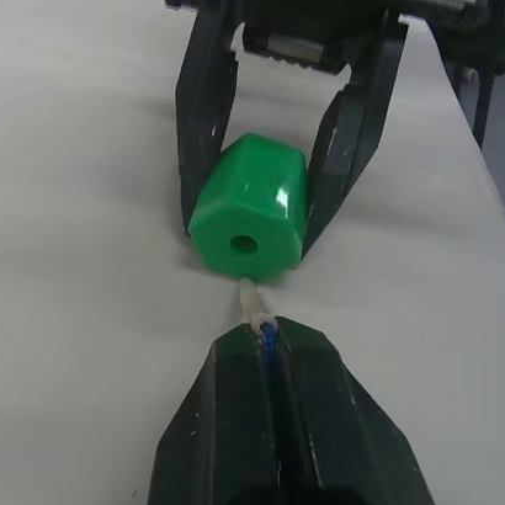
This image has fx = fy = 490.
breadth of the green block	29 millimetres
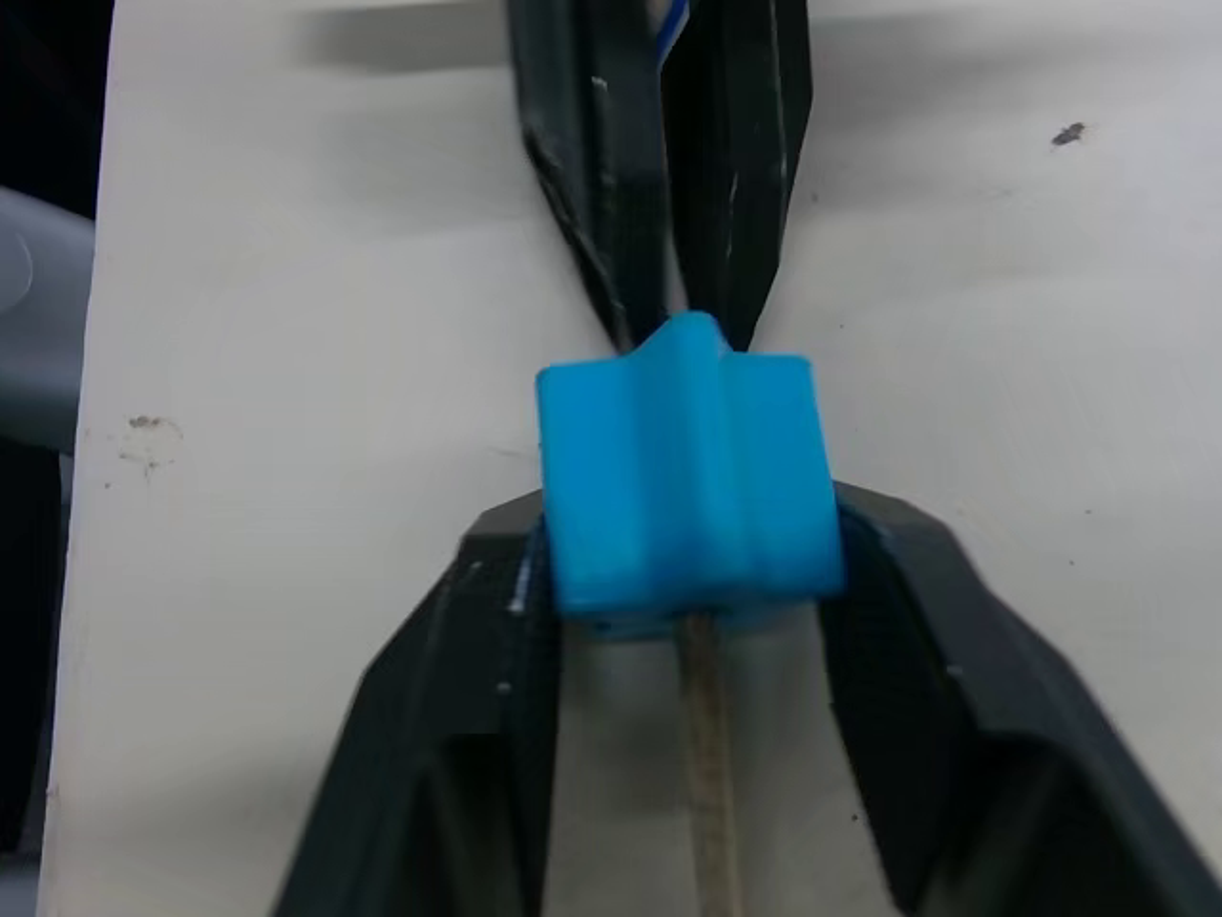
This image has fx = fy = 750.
breadth of the blue block	31 millimetres
